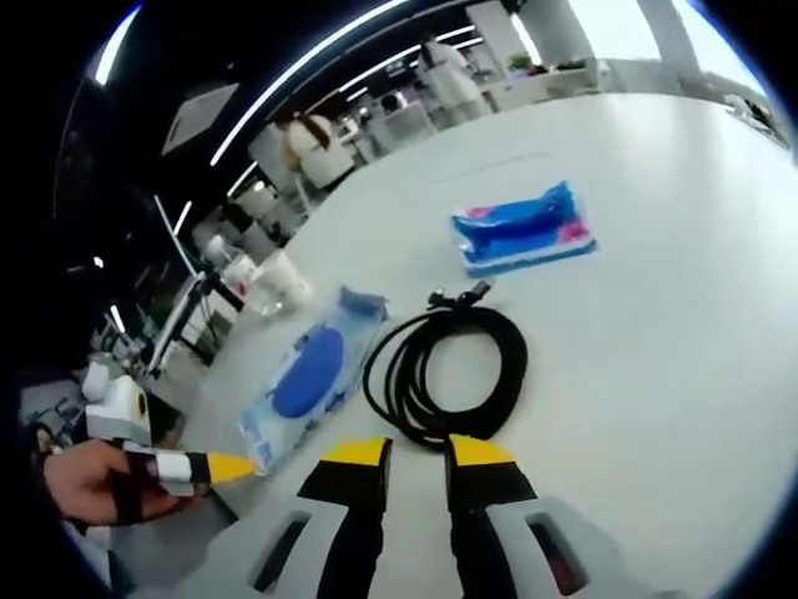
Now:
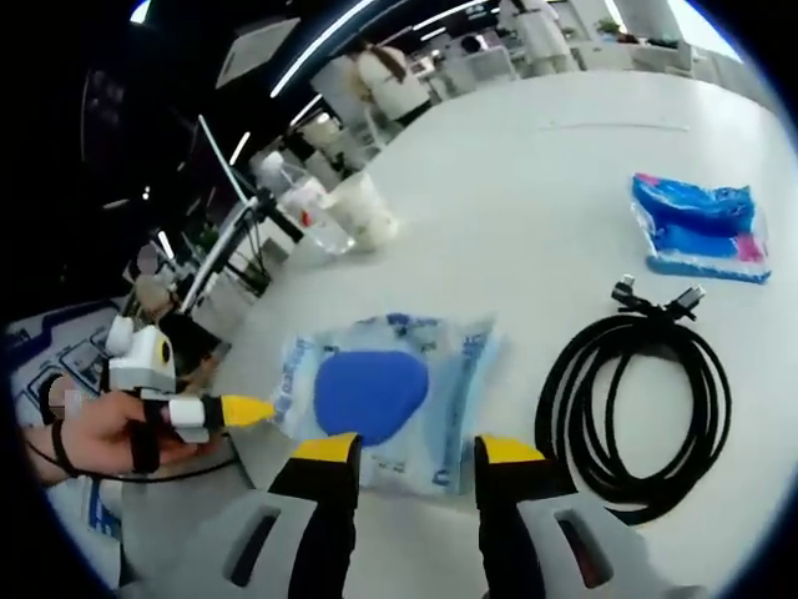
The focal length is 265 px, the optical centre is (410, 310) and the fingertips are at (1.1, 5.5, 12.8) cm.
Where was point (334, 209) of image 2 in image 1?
[261, 279]
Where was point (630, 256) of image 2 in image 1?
[456, 273]
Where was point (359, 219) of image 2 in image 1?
[280, 286]
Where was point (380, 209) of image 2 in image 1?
[296, 277]
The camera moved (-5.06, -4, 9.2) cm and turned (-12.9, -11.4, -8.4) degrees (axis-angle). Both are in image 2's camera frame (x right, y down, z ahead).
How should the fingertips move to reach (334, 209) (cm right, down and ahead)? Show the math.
In image 1: (261, 279)
Lens distortion: too large to triangulate
Depth by eye ≈ 25.9 cm
Right of the camera ≈ -8.0 cm
Down from the camera ≈ -10.8 cm
Offset = (right, down, depth) - fingertips = (-8.0, -10.8, 25.9) - (1.1, 5.5, 12.8) = (-9.1, -16.3, 13.1) cm
Would closing now pinch that exact spot? no
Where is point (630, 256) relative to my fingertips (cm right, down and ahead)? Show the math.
In image 1: (456, 273)
Lens distortion: too large to triangulate
Depth by eye ≈ 13.3 cm
Right of the camera ≈ 15.2 cm
Down from the camera ≈ -3.7 cm
Offset = (right, down, depth) - fingertips = (15.2, -3.7, 13.3) - (1.1, 5.5, 12.8) = (14.1, -9.2, 0.5) cm
Would closing now pinch that exact spot? no
